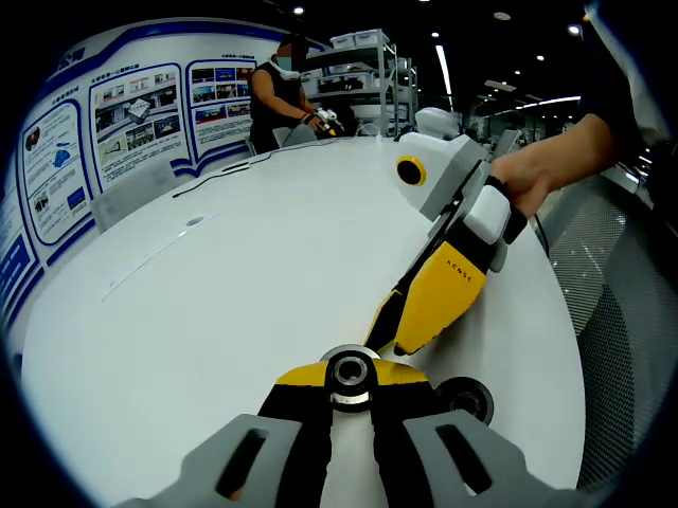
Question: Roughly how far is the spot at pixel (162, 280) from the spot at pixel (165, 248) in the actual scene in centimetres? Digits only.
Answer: 11.0

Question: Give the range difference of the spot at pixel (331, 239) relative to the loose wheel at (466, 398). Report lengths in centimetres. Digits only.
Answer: 18.0

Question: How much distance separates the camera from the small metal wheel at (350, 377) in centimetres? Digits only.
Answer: 11.7

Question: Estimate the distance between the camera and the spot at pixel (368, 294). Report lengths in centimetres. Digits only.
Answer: 19.5

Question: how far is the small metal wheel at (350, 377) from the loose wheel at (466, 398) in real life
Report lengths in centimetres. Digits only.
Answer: 6.9

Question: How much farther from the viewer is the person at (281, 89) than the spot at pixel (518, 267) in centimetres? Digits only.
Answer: 85.8

